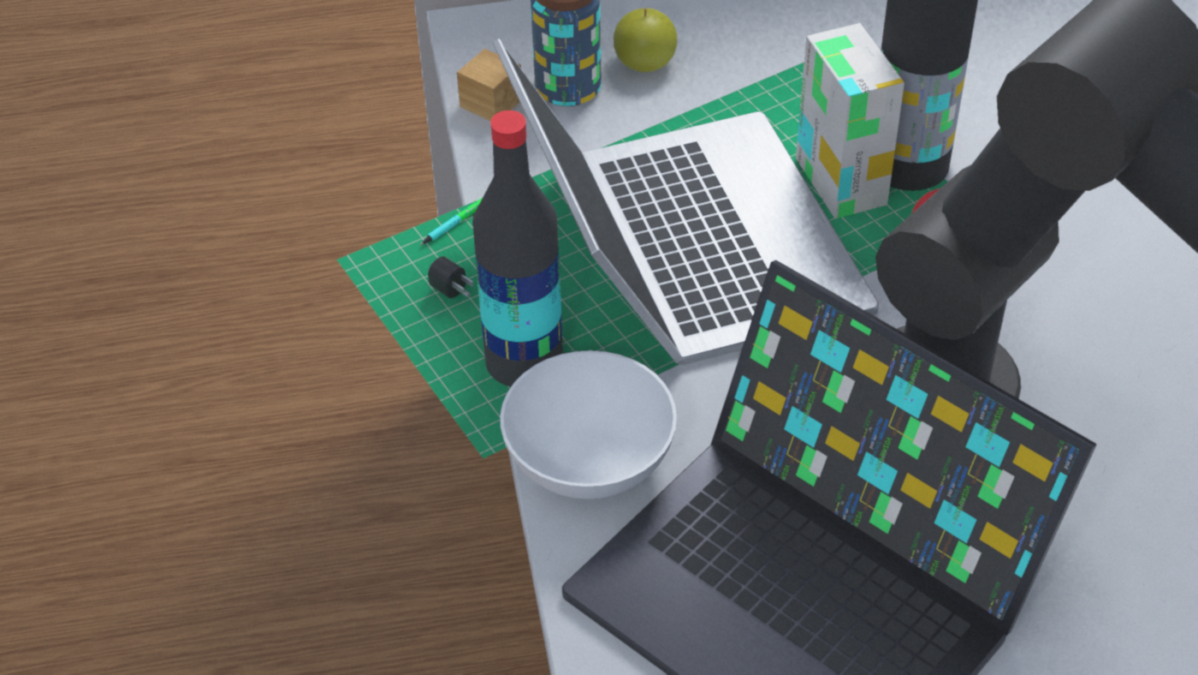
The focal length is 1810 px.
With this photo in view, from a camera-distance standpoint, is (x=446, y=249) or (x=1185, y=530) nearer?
(x=1185, y=530)

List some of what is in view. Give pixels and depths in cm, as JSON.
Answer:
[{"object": "bottle", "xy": [516, 259], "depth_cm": 160.6}, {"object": "pen", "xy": [451, 223], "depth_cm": 187.8}]

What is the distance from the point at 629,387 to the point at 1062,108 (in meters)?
0.525

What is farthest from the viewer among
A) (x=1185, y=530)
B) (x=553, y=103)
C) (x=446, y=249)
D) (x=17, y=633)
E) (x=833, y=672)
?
(x=17, y=633)

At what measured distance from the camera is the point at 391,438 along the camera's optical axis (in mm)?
2618

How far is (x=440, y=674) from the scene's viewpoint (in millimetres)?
2349

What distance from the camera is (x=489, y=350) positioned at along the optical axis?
1717 millimetres

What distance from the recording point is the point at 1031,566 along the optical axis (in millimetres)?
1493

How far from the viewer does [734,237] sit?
1851 millimetres

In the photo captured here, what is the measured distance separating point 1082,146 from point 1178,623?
460 mm

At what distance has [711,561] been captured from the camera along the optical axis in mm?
1580

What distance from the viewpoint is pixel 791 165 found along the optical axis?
1.924 metres

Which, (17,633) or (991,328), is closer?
(991,328)

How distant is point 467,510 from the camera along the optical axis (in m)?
2.527

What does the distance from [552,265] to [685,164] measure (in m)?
0.339

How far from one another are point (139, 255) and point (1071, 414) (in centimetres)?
167.3

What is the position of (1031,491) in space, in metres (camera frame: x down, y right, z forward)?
(0.125, 0.352, 1.474)

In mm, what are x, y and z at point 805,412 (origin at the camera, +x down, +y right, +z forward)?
(66, 182, 1593)
